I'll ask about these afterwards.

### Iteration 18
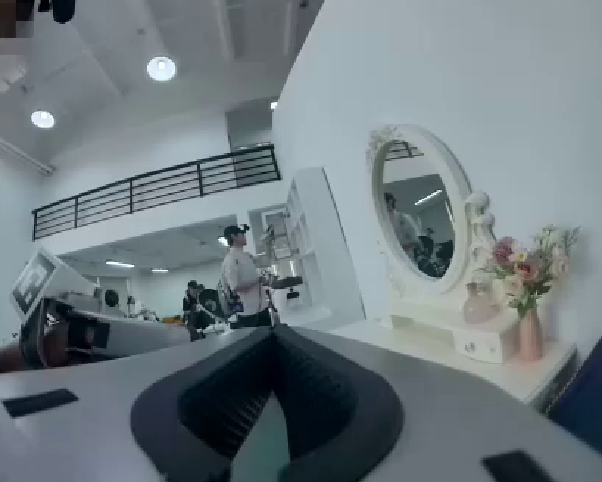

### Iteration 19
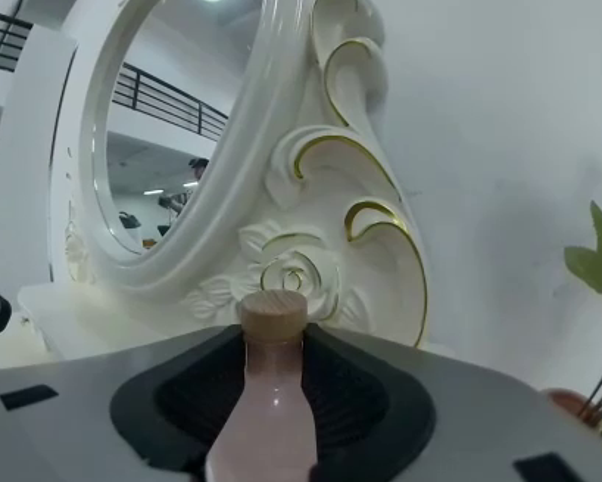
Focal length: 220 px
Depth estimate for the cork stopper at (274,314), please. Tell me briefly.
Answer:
Roughly 0.3 feet from the viewpoint.
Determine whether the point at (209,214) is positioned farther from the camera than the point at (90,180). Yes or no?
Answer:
No
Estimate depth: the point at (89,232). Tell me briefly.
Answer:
About 1.0 feet.
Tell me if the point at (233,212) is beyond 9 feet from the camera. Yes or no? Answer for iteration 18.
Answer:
Yes
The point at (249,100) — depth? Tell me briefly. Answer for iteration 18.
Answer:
Looks like 13.6 feet.
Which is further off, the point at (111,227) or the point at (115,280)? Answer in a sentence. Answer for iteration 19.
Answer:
The point at (111,227) is the farther one.
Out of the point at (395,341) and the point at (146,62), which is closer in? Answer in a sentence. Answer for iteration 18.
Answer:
The point at (395,341) is closer to the camera.
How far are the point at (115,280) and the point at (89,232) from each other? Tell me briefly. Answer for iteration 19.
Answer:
Best guess: 0.4 feet.
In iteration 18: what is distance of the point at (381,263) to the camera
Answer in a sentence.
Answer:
It's about 4.0 feet away.
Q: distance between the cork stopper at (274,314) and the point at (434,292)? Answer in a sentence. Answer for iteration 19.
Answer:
They're about 0.4 feet apart.
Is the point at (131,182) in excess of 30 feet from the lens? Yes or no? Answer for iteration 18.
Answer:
No
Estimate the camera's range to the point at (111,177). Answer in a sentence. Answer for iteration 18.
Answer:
The point at (111,177) sits about 11.7 feet away.
